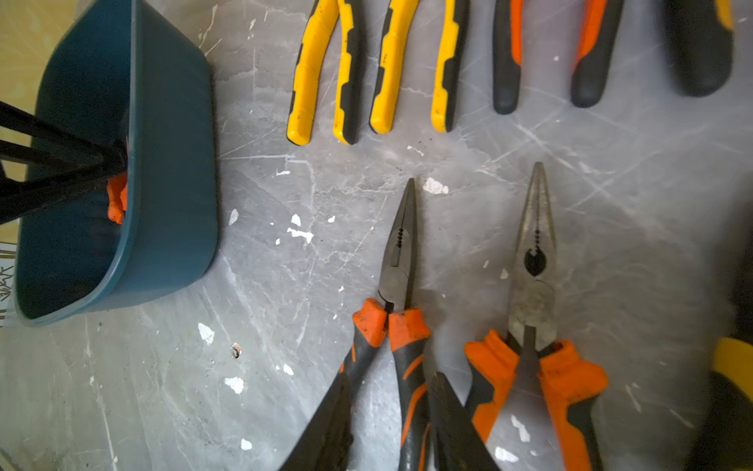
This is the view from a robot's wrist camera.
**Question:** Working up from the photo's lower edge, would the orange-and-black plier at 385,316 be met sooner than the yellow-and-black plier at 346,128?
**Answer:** Yes.

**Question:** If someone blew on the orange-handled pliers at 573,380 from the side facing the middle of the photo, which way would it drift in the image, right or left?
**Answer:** Right.

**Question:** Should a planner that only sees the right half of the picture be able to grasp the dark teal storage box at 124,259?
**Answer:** No.

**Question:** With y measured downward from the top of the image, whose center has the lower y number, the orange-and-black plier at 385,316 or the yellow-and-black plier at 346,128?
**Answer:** The yellow-and-black plier.

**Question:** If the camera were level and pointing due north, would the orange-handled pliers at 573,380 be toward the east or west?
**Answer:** East.

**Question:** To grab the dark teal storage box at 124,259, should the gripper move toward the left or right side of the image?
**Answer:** Left.

